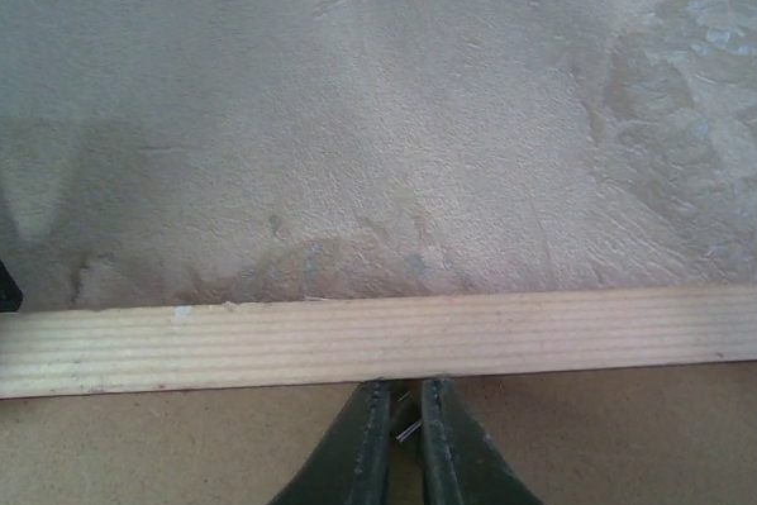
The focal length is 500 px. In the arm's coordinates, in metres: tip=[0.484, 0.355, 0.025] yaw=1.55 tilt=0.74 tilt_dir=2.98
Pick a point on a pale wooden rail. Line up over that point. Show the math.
Pale wooden rail: at (505, 334)
Where the gripper would land: (405, 407)
Gap right in the image ≈ 0.018 m
Gap up in the image ≈ 0.013 m
Image right, in the arm's axes = (cos(yaw), sin(yaw)) = (cos(1.55), sin(1.55)) = (0.021, 1.000)
Image up, in the arm's axes = (-sin(yaw), cos(yaw)) = (-1.000, 0.021)
Move = gap right * image right + gap up * image up = 0.018 * (0.021, 1.000) + 0.013 * (-1.000, 0.021) = (-0.013, 0.018) m
Goal = tip + move = (0.484, 0.355) + (-0.013, 0.018) = (0.471, 0.373) m
Length of the move = sqrt((-0.013)^2 + 0.018^2) = 0.022 m
Already lined up (within 0.02 m)? 0.022 >= 0.02, so no
